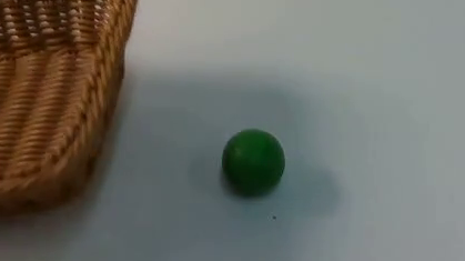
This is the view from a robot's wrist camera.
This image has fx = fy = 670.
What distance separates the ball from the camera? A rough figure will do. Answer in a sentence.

From the viewpoint of this photo, the ball is 0.45 m away.

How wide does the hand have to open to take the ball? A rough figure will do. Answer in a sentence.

The ball is roughly 0.04 m across.

